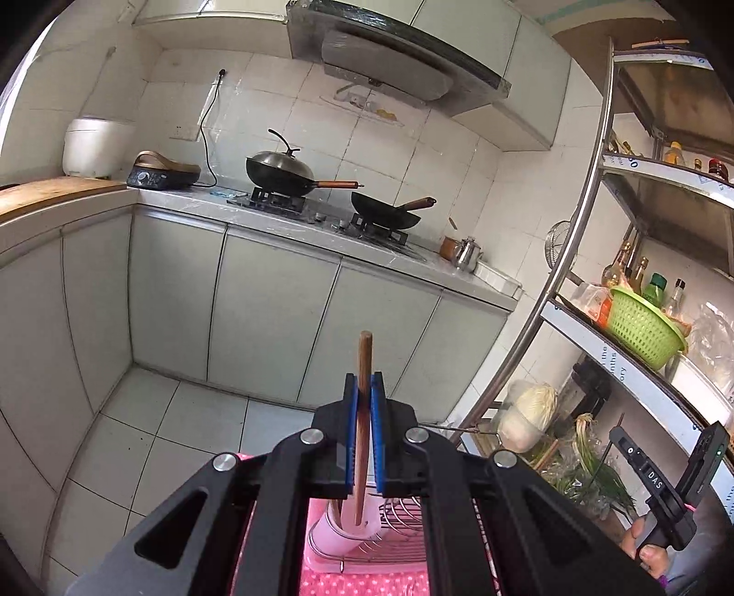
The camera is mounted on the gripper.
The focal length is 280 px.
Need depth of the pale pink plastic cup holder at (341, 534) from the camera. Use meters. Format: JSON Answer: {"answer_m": 0.23}
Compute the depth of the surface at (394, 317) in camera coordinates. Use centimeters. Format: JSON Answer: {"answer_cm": 106}
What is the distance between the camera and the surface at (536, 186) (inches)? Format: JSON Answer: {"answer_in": 43}
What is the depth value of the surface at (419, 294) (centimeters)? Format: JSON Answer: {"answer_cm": 103}
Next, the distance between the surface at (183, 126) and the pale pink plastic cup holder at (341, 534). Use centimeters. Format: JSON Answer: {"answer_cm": 169}
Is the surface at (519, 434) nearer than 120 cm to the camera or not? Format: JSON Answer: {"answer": true}
